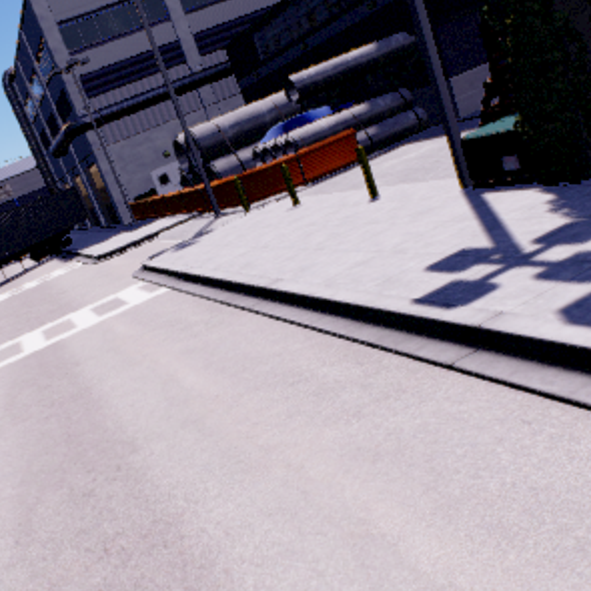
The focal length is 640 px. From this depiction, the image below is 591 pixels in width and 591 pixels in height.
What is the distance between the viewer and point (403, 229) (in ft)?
37.5

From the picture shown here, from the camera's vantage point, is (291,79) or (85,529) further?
(291,79)

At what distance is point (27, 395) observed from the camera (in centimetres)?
1058

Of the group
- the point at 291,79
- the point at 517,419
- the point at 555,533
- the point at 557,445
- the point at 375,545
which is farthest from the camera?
the point at 291,79

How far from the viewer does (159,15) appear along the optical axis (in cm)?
4098

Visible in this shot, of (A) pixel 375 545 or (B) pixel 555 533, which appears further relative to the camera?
(A) pixel 375 545

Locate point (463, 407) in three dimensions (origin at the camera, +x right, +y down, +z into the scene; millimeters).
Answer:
(1357, 953, 5642)

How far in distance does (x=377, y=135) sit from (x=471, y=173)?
47.8 ft

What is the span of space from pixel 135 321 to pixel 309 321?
5.53m

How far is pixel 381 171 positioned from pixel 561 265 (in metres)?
13.7

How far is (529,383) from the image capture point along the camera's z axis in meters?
5.55

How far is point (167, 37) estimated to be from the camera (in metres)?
41.2

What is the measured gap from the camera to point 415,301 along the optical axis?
766 centimetres

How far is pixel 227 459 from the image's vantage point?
6.03m

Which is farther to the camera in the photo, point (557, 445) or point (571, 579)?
point (557, 445)

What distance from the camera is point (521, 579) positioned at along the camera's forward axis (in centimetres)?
368

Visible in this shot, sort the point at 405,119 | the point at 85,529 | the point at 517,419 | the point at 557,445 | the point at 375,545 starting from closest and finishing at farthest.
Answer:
the point at 375,545
the point at 557,445
the point at 517,419
the point at 85,529
the point at 405,119

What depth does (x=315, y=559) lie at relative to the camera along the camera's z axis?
4.30 m

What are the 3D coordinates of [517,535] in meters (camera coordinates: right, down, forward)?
(1.28, 1.44, 4.02)

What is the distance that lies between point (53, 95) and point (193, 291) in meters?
37.0

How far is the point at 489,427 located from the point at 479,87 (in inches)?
927

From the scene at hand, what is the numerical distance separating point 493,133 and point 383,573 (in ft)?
30.0

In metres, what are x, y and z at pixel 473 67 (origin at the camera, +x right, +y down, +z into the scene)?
(6.43, -8.53, 26.11)
